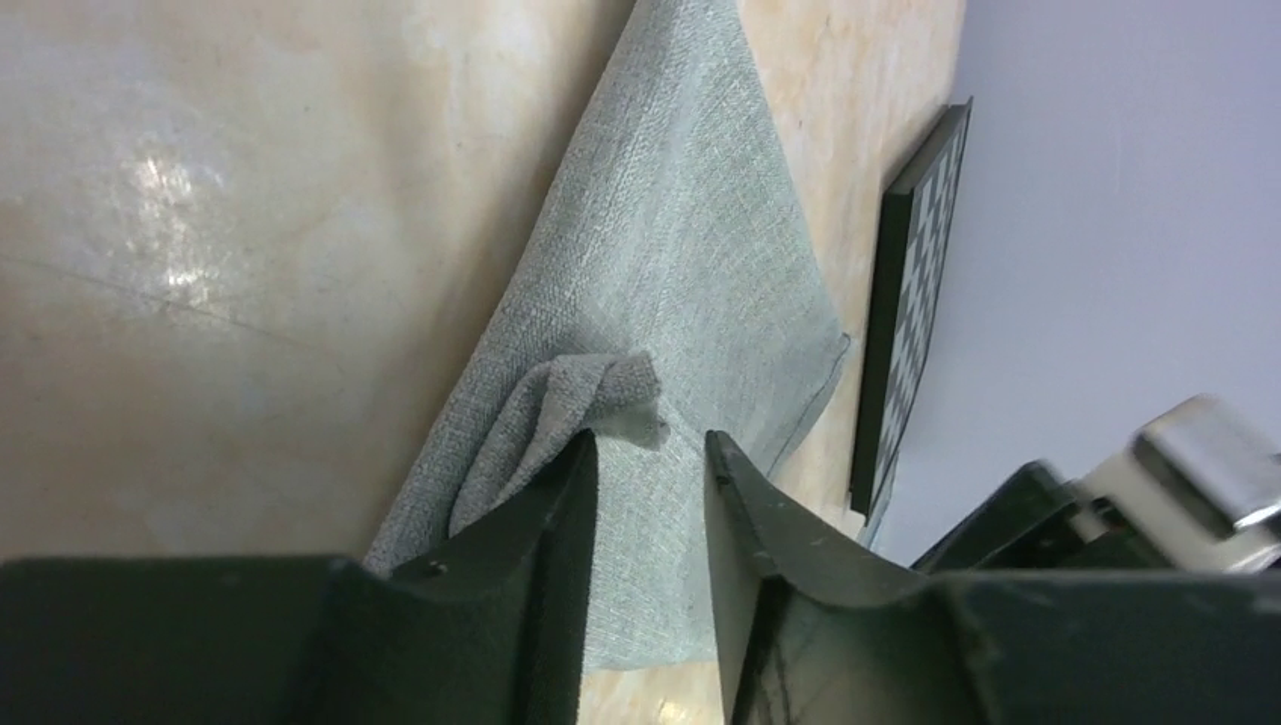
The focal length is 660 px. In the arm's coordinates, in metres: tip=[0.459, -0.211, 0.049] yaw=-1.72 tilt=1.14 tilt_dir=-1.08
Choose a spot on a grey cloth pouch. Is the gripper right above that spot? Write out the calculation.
Grey cloth pouch: pixel (669, 271)
Going straight down, the gripper lands at: (631, 442)
Offset right in the image ≈ 0.041 m
Offset up in the image ≈ 0.034 m
Image right, in the arm's axes = (cos(yaw), sin(yaw)) = (cos(-1.72), sin(-1.72)) = (-0.149, -0.989)
Image up, in the arm's axes = (-sin(yaw), cos(yaw)) = (0.989, -0.149)
Move = offset right × image right + offset up × image up = 0.041 × (-0.149, -0.989) + 0.034 × (0.989, -0.149) = (0.028, -0.046) m
Target = tip + move = (0.459, -0.211) + (0.028, -0.046) = (0.487, -0.257) m
Distance to move = √(0.028² + (-0.046)²) = 0.054 m
Lined up (within 0.02 m)? 0.054 ≥ 0.02, so no
